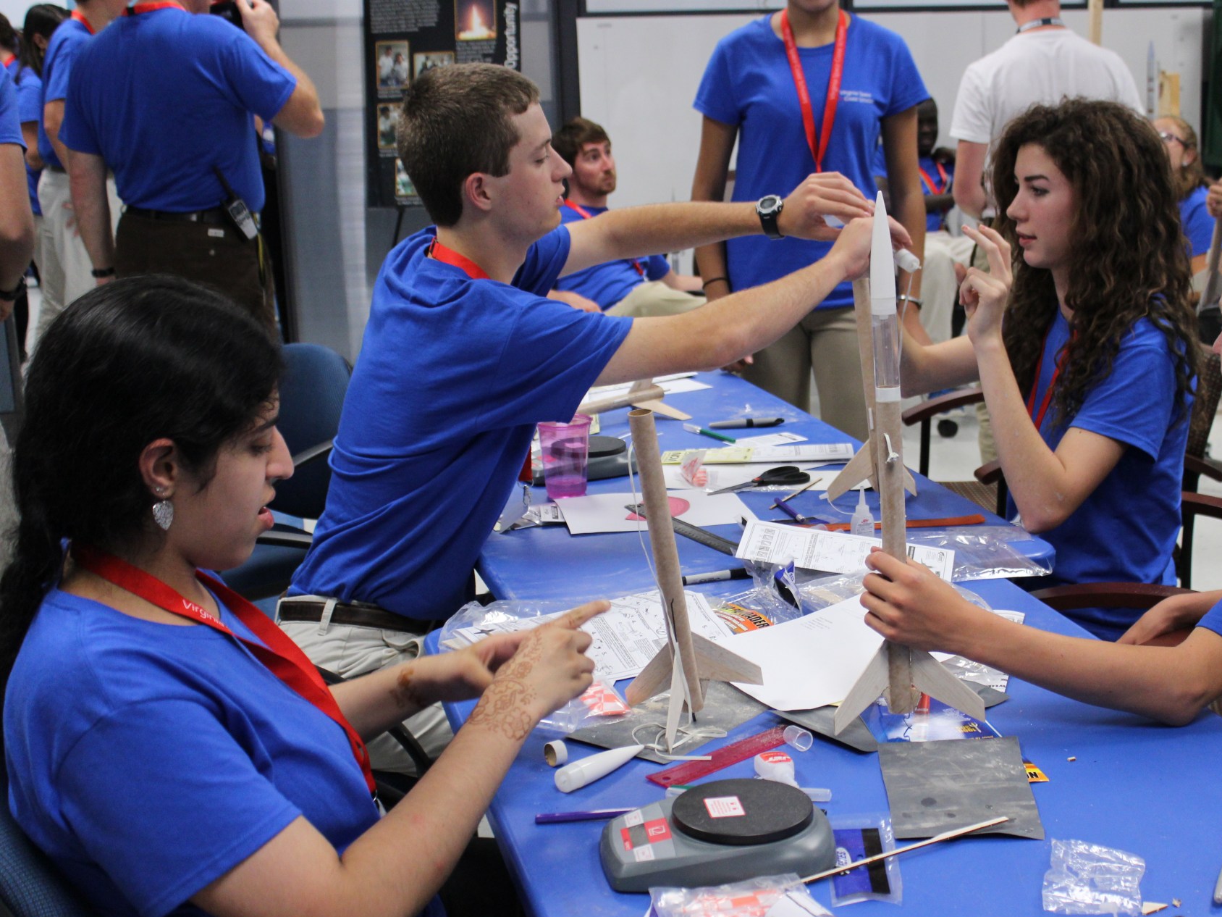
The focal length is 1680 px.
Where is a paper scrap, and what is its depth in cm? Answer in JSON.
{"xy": [827, 549], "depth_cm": 218.9}
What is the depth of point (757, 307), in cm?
222.5
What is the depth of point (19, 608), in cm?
141.1
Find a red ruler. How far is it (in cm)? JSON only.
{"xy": [718, 759], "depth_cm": 163.8}
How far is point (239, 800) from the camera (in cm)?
131.2
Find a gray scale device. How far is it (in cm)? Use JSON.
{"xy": [717, 838], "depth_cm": 144.3}
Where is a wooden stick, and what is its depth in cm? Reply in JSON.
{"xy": [909, 848], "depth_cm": 146.9}
